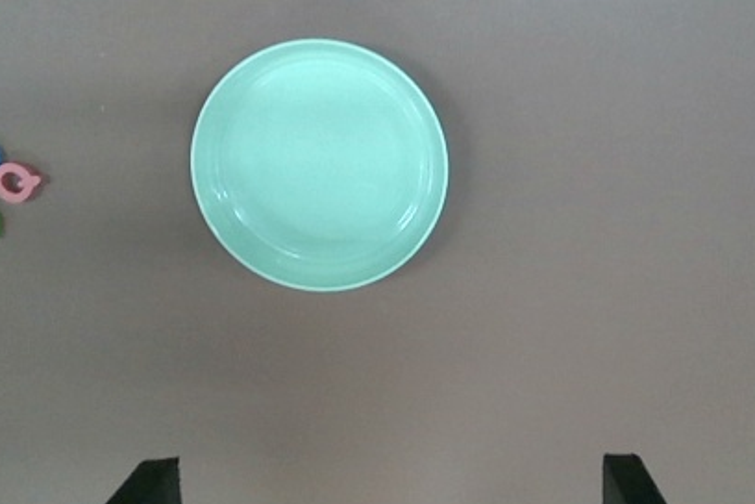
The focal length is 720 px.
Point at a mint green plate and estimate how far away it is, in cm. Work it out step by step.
Position in the image: (317, 139)
Opposite edges: (191, 164), (446, 164)
Span in pixels = 446 - 191 = 255 px
True span ≈ 19.8 cm
Depth = focal length · true span / span in pixels = 720 · 19.8 / 255 = 55.9 cm
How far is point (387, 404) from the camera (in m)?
0.63
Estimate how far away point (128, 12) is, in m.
0.55
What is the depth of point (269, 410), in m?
0.63
